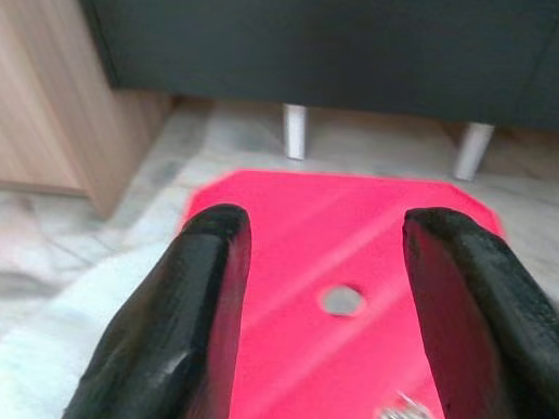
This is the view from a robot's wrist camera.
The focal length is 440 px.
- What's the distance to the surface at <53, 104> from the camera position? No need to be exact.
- 74 cm or so.
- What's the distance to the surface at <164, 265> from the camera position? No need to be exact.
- 7 cm or so.
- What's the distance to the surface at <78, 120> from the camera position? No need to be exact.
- 81 cm or so.
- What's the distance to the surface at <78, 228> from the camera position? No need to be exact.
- 93 cm or so.
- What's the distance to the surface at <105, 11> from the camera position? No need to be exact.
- 77 cm or so.
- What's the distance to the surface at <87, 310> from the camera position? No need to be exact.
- 80 cm or so.
